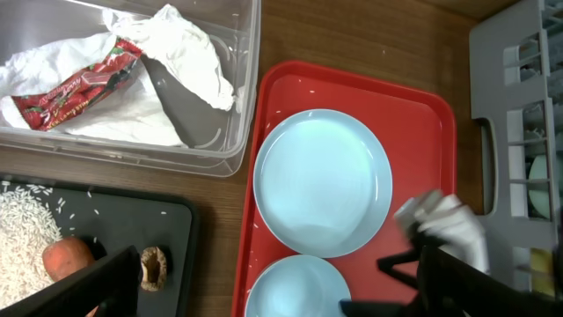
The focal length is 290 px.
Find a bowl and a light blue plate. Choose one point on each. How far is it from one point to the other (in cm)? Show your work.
Bowl: pixel (300, 289), depth ≈ 34.2 cm
Light blue plate: pixel (323, 181), depth ≈ 37.3 cm
Offset in the image plane ≈ 13.1 cm
Depth offset = 37.3 − 34.2 = 3.1 cm
Distance = √(offset in the image plane² + depth offset²) = √(13.1² + 3.1²) = 13.5 cm
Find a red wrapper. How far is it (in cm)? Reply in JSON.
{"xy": [49, 108], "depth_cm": 27.6}
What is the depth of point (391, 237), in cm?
38.9
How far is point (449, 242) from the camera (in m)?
0.193
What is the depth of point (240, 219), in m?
0.347
